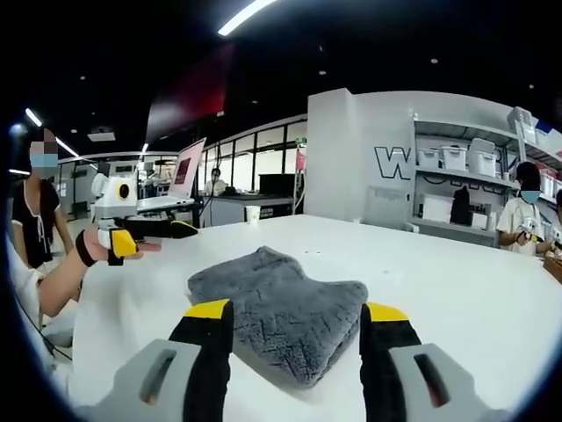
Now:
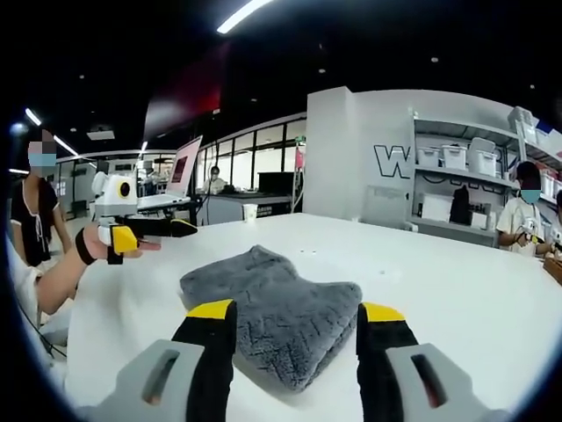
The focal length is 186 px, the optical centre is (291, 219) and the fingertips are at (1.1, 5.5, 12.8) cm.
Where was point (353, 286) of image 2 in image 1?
[359, 285]
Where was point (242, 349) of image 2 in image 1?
[255, 347]
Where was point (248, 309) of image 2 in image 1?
[259, 307]
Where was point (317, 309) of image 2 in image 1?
[326, 306]
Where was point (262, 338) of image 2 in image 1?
[275, 334]
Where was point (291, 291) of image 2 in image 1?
[299, 290]
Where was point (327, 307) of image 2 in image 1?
[336, 304]
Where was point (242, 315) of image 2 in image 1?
[254, 313]
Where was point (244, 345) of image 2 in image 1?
[257, 343]
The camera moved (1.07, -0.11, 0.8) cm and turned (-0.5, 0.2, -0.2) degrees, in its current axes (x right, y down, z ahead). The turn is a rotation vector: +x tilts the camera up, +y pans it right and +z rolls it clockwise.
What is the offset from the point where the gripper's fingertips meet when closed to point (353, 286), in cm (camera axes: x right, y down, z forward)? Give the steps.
In image 1: (359, 285)
Lens distortion: small
Corrected for the turn = (359, 285) rotated by (0.5, -0.2, 0.2) degrees = (358, 283)
Shift in x = 358 - 353 = 5 px, too small to triangulate
Depth ≈ 23.5 cm
Right of the camera ≈ 8.5 cm
Down from the camera ≈ 9.2 cm
Offset = (right, down, depth) - fingertips = (8.5, 9.2, 23.5) - (1.1, 5.5, 12.8) = (7.4, 3.7, 10.7) cm
Is that point where the fingertips would close? no
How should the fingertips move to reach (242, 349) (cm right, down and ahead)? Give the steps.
In image 1: (255, 347)
Lens distortion: too large to triangulate
Depth ≈ 14.5 cm
Right of the camera ≈ -4.8 cm
Down from the camera ≈ 12.7 cm
Offset = (right, down, depth) - fingertips = (-4.8, 12.7, 14.5) - (1.1, 5.5, 12.8) = (-5.9, 7.2, 1.7) cm
Is that point where the fingertips would close? no
